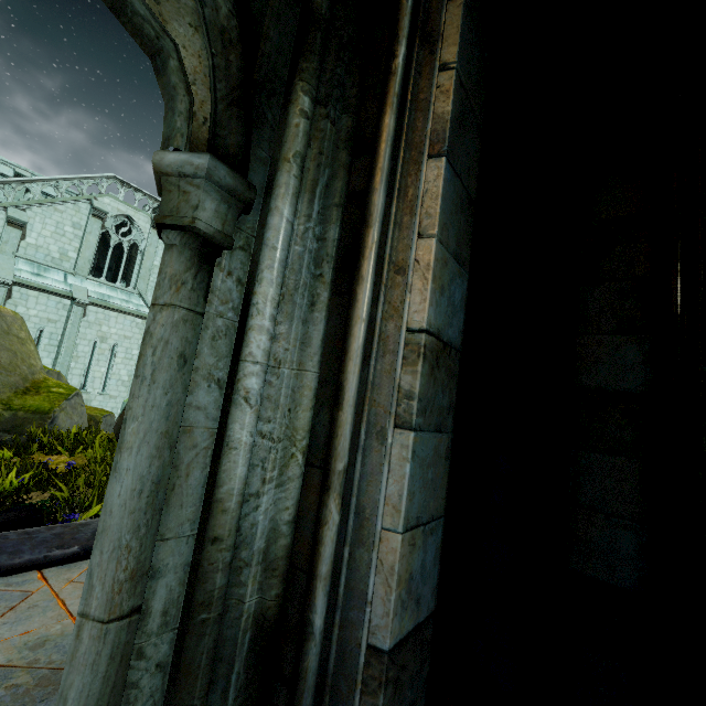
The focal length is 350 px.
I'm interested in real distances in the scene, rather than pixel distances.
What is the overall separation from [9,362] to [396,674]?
11.5m

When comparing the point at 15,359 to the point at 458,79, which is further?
the point at 15,359

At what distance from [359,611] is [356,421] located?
553mm

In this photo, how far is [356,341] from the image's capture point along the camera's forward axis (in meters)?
1.10

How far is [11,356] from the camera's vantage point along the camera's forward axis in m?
8.86

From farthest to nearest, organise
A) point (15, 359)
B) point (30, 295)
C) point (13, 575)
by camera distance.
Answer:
point (30, 295) → point (15, 359) → point (13, 575)

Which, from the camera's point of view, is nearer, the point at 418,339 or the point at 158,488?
the point at 158,488

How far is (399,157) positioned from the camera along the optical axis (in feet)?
4.04

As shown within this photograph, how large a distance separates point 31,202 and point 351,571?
25712 mm

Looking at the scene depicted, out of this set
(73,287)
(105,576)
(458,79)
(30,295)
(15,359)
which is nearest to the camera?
(105,576)

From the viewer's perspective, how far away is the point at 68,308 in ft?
63.1

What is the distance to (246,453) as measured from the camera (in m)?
0.97

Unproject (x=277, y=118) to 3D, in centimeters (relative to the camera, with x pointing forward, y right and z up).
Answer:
(119, -25, 79)

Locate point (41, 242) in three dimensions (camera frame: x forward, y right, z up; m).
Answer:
(19.02, -16.79, 5.97)

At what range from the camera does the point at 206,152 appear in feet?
3.04

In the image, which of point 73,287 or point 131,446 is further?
point 73,287

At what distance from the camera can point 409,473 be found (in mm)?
1089

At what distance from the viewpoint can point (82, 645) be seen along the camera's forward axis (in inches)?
32.1

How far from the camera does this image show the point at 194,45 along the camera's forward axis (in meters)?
0.96

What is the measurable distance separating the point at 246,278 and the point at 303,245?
21cm

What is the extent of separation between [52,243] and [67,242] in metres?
0.72

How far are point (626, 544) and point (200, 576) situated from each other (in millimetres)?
2263

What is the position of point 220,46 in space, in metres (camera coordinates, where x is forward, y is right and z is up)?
(1.00, -0.38, 0.87)
